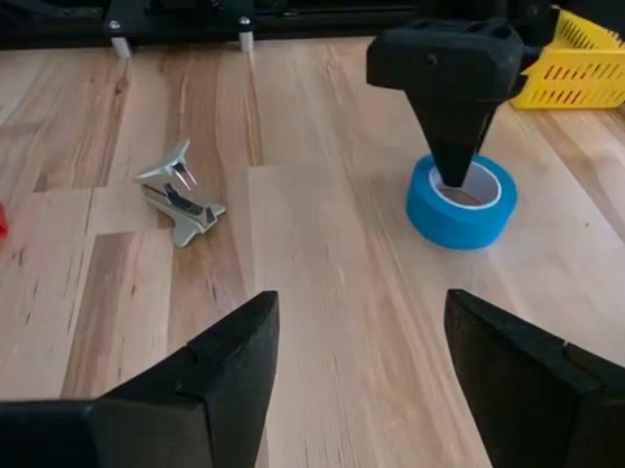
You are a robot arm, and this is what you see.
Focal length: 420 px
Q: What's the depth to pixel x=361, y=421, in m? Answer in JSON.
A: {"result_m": 0.182}
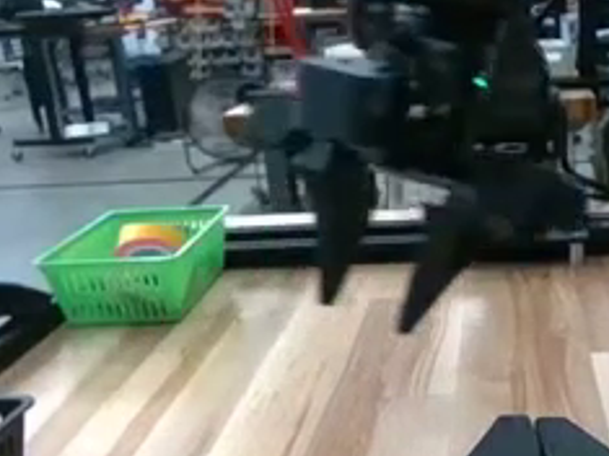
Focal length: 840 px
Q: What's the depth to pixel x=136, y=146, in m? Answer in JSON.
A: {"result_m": 4.685}
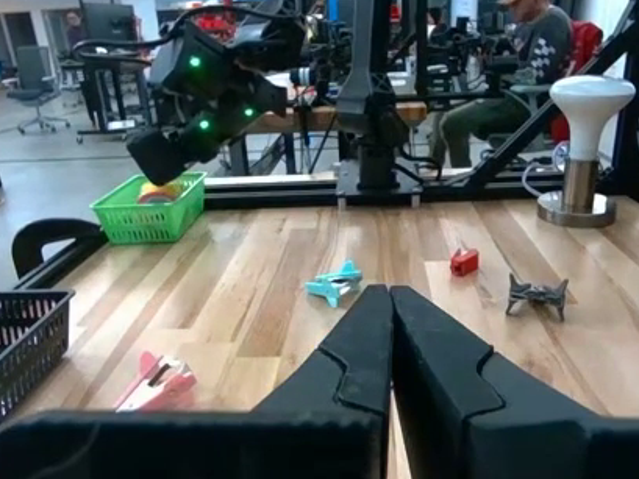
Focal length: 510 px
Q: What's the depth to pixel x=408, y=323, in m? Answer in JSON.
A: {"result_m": 0.086}
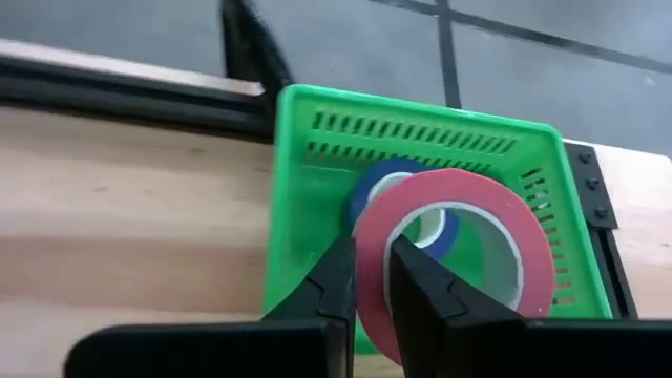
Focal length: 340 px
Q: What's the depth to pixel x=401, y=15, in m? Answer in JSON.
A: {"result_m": 1.546}
